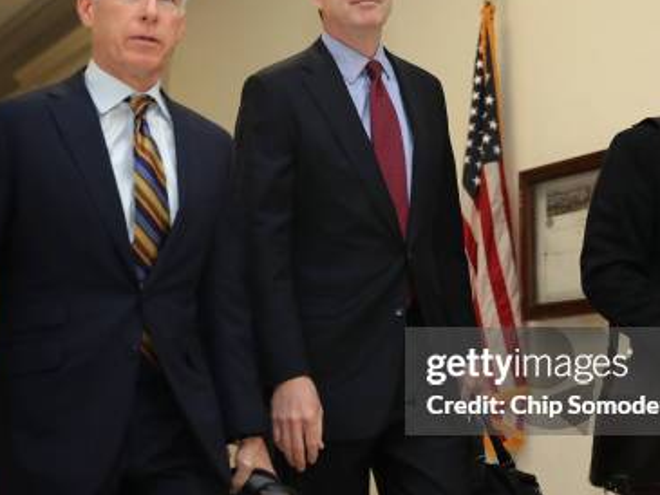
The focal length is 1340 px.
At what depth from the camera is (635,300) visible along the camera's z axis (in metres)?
3.36

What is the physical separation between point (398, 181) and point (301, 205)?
0.24 meters

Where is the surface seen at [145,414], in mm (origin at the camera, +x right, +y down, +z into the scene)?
(-341, 309, 2476)

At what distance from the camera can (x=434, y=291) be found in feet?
10.1

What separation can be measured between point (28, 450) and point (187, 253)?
0.48m

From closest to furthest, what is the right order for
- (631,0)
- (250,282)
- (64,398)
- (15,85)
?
(64,398) < (250,282) < (631,0) < (15,85)

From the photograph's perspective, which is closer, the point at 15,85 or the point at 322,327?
the point at 322,327

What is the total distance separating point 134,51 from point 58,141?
0.82ft

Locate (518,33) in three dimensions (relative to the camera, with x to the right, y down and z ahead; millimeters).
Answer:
(840, -957, 6024)

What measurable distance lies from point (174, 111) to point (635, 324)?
4.32 ft

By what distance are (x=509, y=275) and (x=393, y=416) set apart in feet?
9.23

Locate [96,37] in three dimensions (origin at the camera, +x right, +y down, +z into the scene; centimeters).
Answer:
(-48, -43, 274)

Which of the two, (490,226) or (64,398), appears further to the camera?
(490,226)

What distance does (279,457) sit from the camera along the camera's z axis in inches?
118

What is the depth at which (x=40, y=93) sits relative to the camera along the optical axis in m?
2.64

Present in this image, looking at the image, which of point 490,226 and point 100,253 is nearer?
point 100,253

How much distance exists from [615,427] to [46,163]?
1588mm

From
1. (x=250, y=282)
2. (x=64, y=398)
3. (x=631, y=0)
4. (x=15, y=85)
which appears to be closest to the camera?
(x=64, y=398)

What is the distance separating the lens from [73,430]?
2.41 metres

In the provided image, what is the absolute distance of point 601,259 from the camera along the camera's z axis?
11.4ft

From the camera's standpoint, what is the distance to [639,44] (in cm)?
536

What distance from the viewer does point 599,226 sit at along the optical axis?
139 inches

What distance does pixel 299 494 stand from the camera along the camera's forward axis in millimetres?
2874
